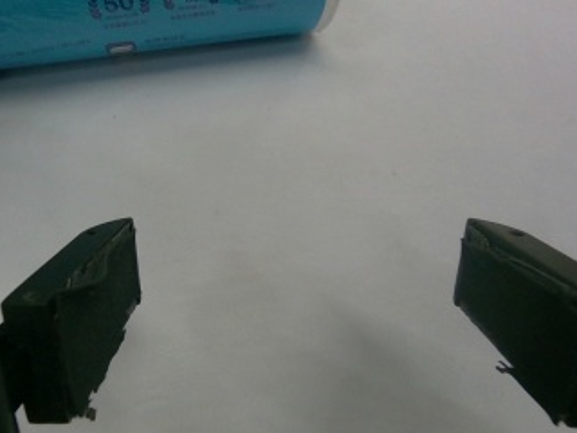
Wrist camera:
The range from the camera to point (65, 340) is 6.0 cm.
The camera sees point (64, 193) at a depth of 13.3 cm.
Comparing point (520, 316) and point (87, 87), the more distant object is point (87, 87).
Weighing point (283, 269) against point (103, 329) for camera distance, the nearer is point (103, 329).
In this image, the depth of point (359, 388) is roughly 11.6 cm.
